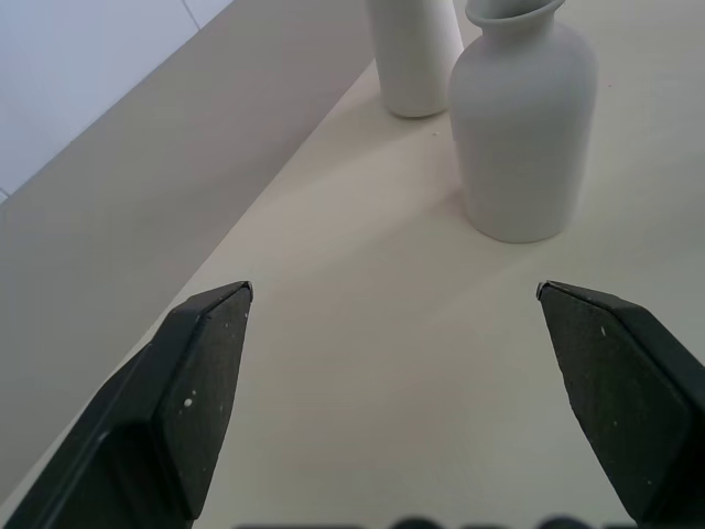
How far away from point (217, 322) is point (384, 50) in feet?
0.962

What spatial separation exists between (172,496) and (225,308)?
33mm

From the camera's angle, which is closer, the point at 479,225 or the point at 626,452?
the point at 626,452

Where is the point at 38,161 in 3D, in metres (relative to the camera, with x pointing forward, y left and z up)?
(0.540, 0.395, 0.133)

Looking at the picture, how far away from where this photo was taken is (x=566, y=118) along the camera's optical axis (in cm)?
19.8

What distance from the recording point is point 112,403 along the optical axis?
0.194 feet

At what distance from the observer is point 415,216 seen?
30.5 cm

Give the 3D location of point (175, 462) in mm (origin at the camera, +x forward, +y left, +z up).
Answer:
(62, 25, -28)

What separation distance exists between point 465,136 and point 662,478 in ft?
0.625

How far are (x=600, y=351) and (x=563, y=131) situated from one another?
0.158 m

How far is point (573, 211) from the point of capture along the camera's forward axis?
261mm

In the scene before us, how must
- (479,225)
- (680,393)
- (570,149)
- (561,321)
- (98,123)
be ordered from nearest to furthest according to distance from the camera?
(680,393)
(561,321)
(570,149)
(479,225)
(98,123)

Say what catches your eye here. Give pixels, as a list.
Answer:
- tall cylinder vase [412,55]

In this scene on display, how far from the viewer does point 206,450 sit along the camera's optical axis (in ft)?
0.234

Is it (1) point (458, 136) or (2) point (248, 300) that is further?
(1) point (458, 136)

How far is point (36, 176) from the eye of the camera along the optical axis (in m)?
0.506

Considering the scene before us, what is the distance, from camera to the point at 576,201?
257 millimetres

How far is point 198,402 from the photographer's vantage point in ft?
0.224
